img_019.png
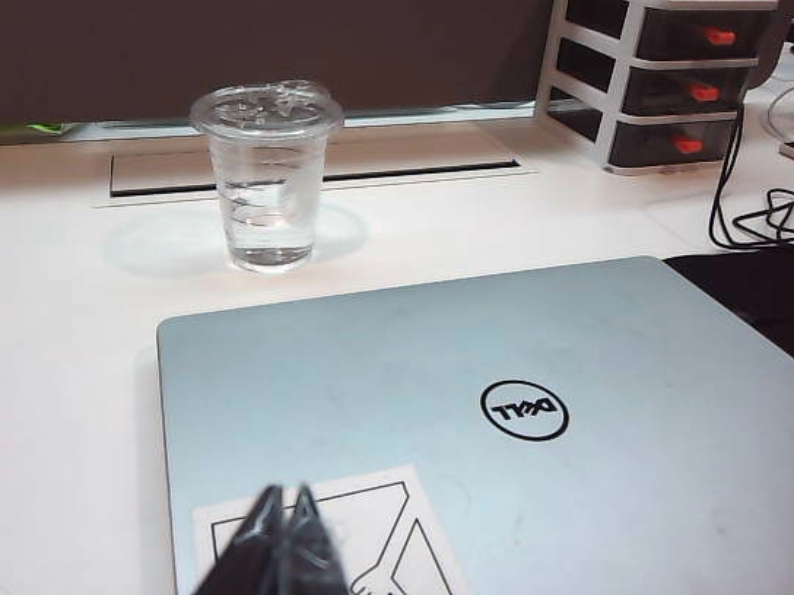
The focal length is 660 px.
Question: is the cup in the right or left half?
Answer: left

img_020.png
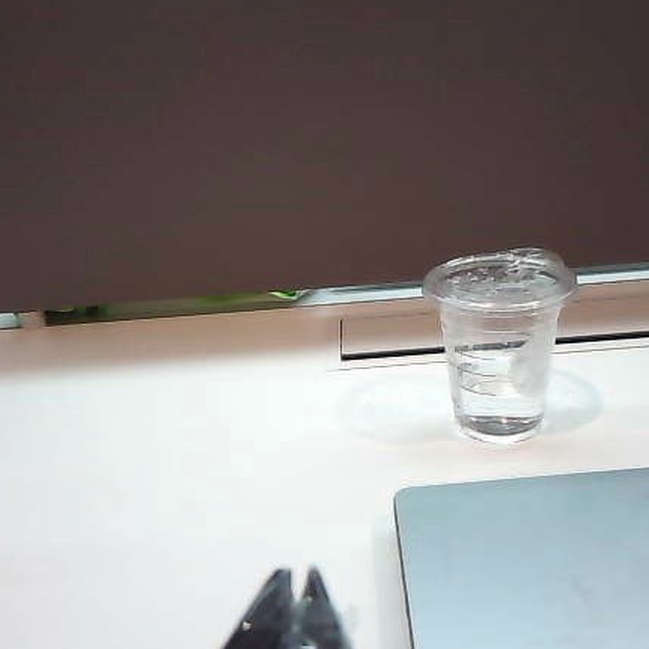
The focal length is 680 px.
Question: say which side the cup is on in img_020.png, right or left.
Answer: right

